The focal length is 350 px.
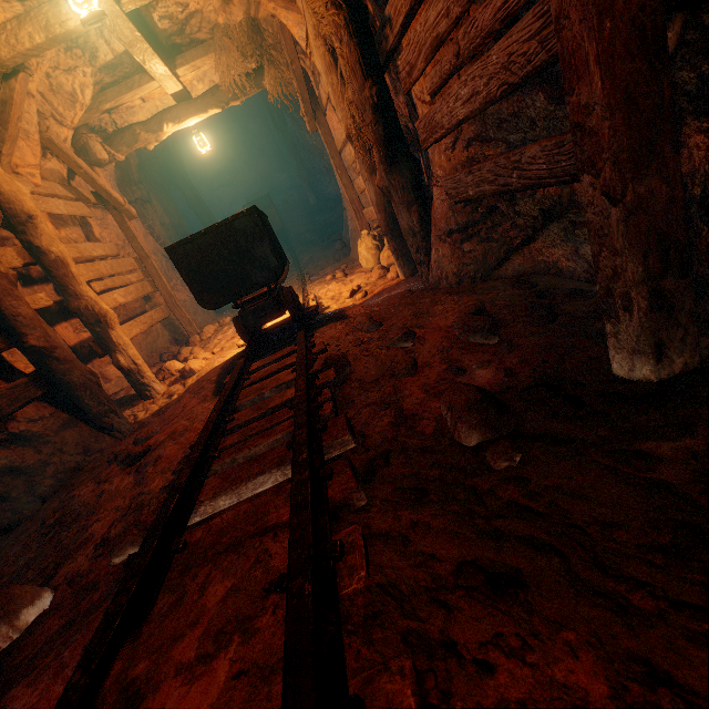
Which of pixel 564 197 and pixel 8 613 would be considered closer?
pixel 8 613

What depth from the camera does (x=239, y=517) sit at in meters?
1.56

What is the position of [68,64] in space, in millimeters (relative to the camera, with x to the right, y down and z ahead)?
(-4093, -4140, 5066)

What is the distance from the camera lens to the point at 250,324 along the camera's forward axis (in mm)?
4172

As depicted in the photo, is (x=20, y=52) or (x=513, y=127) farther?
(x=20, y=52)

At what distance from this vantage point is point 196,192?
12352mm

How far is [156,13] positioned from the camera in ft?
16.2

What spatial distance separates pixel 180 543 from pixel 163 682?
0.57 m

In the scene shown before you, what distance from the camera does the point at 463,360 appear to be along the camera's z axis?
2443 mm

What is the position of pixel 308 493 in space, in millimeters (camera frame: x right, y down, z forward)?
(-176, 532, 1356)

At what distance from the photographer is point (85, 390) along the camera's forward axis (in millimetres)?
3861

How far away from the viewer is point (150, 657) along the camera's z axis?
109 centimetres

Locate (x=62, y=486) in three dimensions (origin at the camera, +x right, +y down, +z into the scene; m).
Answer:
(-2.75, 1.25, 3.34)

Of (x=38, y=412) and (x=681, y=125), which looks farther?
(x=38, y=412)

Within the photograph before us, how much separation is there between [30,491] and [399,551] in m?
3.76

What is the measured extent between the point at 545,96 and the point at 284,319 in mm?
4243

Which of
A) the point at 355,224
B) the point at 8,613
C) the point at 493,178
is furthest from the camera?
the point at 355,224

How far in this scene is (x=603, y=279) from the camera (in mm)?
1495

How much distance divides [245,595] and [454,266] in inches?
122

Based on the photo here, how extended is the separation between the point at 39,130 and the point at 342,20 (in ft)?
15.9

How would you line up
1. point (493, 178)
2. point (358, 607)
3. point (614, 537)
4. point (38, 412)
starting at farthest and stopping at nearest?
1. point (38, 412)
2. point (493, 178)
3. point (614, 537)
4. point (358, 607)

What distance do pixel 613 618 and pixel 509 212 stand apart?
2856 mm

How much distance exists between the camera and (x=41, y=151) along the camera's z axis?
18.1 feet
